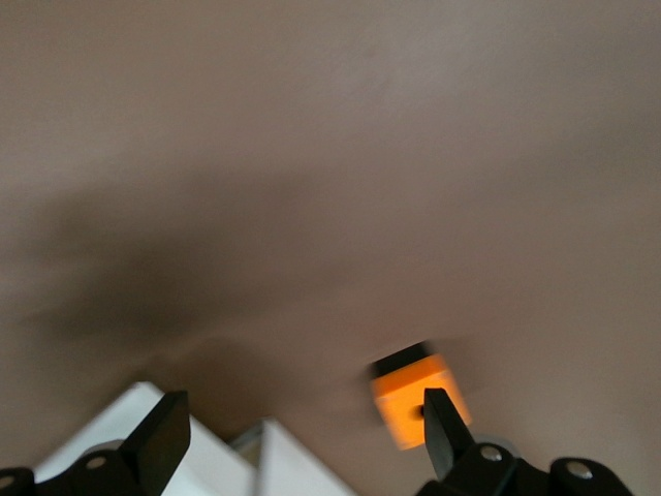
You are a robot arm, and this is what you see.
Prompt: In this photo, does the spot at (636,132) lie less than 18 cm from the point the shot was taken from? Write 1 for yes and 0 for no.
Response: 0

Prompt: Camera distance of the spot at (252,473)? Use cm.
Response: Approx. 41.4 cm.

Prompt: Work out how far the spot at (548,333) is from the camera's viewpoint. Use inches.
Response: Approx. 18.8 in.

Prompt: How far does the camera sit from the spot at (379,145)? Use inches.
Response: Approx. 15.7 in.

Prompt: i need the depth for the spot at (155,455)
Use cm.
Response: Approx. 12.1 cm.

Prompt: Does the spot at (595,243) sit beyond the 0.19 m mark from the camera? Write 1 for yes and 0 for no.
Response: 1

